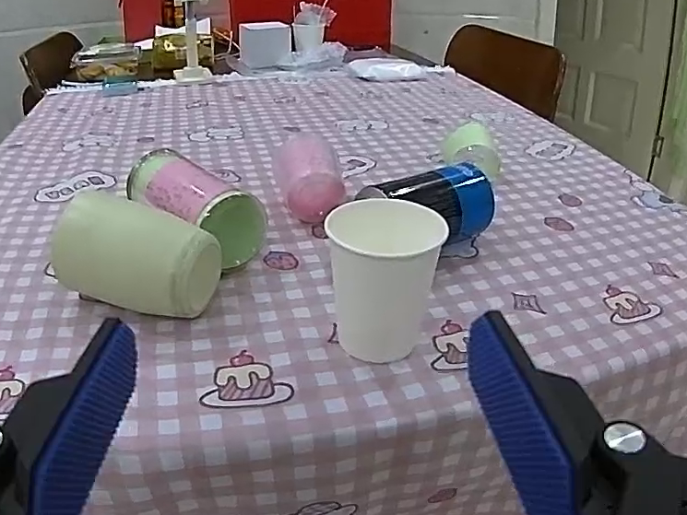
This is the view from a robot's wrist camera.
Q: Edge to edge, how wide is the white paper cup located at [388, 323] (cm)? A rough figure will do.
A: 6 centimeters
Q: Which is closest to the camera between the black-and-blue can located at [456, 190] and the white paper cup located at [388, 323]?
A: the white paper cup
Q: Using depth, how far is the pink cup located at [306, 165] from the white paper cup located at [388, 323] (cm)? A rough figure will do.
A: 22 centimeters
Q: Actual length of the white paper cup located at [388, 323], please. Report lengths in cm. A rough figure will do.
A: 10 centimeters
